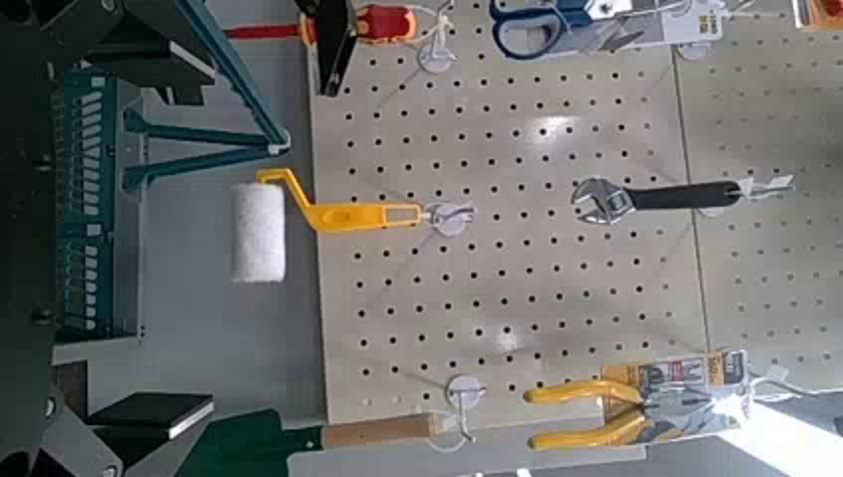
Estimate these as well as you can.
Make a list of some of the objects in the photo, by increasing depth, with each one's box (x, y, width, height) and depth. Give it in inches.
- teal metal bracket: [121, 0, 169, 193], 12.4 in
- yellow handled pliers: [523, 380, 189, 71], 13.8 in
- yellow paint roller: [256, 167, 167, 66], 13.9 in
- red screwdriver: [225, 4, 191, 42], 14.6 in
- beige pegboard: [312, 0, 392, 427], 17.3 in
- beige pegboard: [678, 0, 165, 388], 18.5 in

